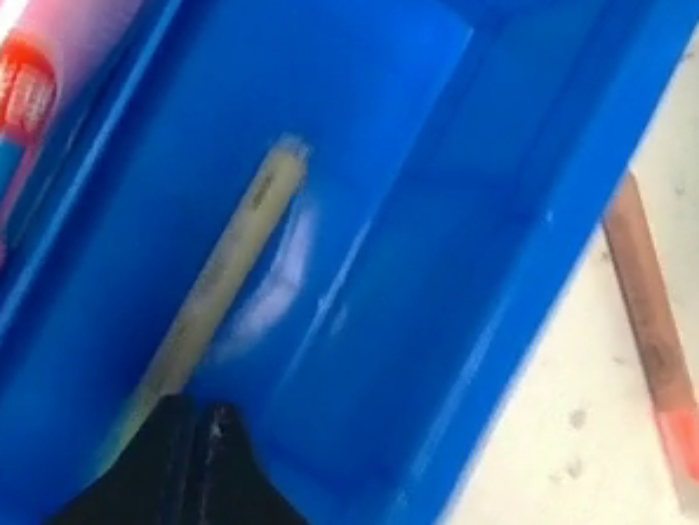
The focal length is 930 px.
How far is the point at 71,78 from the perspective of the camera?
19.5cm

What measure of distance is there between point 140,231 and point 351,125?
0.217 ft

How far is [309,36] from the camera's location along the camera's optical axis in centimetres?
25.4

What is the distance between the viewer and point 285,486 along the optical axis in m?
0.227

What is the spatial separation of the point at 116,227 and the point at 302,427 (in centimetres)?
7.1

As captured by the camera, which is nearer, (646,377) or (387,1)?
(387,1)

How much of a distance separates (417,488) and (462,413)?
0.058ft

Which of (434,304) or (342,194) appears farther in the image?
(342,194)

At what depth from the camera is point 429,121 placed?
0.267 metres

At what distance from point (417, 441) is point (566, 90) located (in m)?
0.084

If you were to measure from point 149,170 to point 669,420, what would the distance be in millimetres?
183

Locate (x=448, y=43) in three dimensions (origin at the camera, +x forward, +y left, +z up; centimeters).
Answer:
(27.0, -2.7, 6.1)

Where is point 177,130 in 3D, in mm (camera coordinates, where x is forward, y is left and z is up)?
(241, 45, 34)

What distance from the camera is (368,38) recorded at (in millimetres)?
260

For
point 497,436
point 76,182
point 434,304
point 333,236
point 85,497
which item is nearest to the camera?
point 85,497

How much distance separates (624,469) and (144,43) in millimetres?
206

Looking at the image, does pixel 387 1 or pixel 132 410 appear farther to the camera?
pixel 387 1

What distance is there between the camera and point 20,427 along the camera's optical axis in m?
0.229

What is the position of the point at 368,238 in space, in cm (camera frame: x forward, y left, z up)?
(26.2, -0.5, 0.6)

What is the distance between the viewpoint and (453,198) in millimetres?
233

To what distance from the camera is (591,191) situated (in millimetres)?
195

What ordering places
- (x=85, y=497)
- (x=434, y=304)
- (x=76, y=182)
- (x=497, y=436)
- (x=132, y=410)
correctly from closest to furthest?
1. (x=85, y=497)
2. (x=76, y=182)
3. (x=434, y=304)
4. (x=132, y=410)
5. (x=497, y=436)

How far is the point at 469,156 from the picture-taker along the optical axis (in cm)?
23.8
